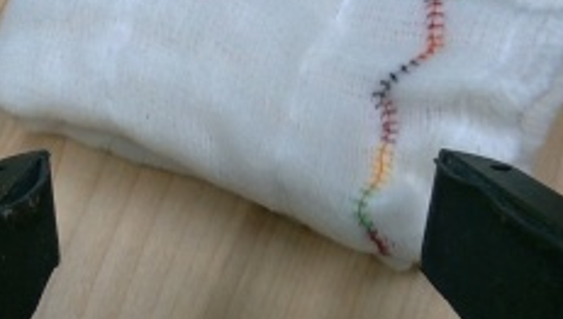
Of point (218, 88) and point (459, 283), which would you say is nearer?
point (459, 283)

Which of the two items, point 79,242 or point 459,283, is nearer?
point 459,283

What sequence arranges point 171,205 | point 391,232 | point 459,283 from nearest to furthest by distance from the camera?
point 459,283, point 391,232, point 171,205

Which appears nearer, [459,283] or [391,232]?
[459,283]

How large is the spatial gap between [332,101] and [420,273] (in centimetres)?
4.8

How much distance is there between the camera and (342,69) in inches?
5.15

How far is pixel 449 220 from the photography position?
0.092m

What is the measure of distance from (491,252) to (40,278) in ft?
0.234

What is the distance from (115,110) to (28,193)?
2.21 inches

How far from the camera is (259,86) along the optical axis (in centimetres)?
12.6

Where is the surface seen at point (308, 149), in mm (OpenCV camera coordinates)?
(6, -2, 122)

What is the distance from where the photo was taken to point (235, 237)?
0.140 m

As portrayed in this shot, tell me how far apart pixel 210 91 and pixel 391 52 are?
0.142ft

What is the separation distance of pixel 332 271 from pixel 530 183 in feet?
0.196

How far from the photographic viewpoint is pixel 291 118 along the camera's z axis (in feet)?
0.407

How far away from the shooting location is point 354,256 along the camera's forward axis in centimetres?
13.6

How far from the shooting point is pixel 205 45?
12.8cm

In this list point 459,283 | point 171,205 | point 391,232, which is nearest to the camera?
point 459,283

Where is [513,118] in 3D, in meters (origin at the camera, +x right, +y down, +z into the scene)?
(0.047, -0.008, 0.117)

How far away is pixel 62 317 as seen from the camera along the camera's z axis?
13.1cm

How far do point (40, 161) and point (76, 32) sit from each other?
0.059 m

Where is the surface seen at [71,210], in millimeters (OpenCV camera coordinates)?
(-60, 15, 145)

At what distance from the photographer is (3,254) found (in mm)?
71
